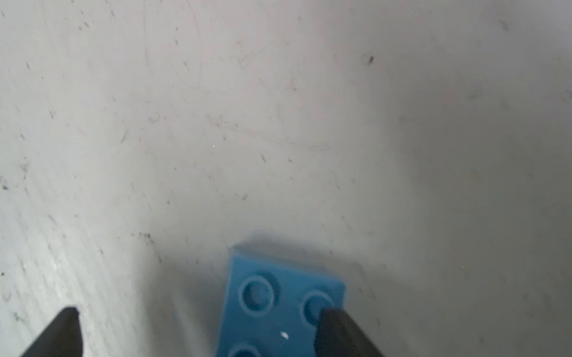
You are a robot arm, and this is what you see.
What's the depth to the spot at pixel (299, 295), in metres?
Roughly 0.118 metres
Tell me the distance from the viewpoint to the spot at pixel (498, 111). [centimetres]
Roughly 14.9 centimetres
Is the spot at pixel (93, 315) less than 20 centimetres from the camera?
Yes
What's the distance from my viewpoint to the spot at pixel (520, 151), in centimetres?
Roughly 14.9 centimetres
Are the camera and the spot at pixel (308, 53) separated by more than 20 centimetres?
No
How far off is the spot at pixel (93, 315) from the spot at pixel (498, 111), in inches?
Roughly 5.8 inches
